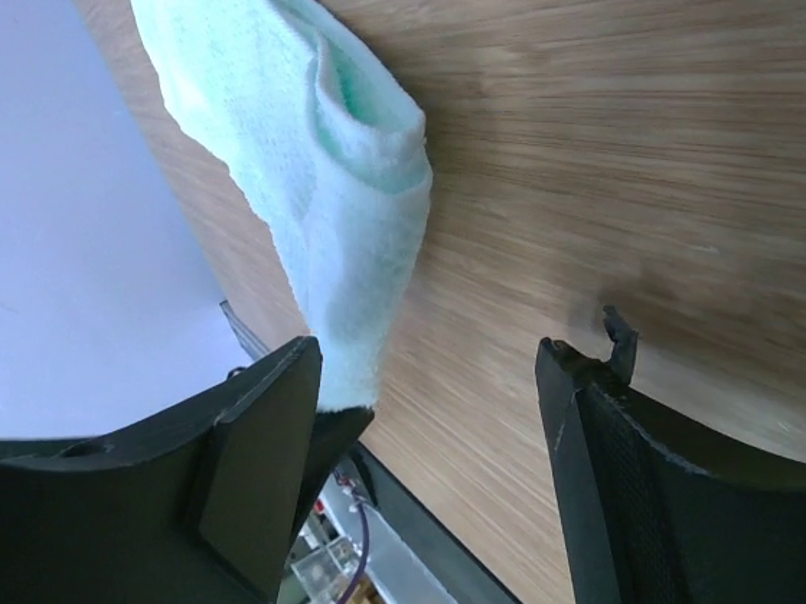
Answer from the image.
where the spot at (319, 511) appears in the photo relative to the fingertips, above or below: Below.
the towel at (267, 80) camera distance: 0.19 meters.
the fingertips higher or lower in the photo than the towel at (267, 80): Lower.
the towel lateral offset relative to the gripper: 0.06 meters left.
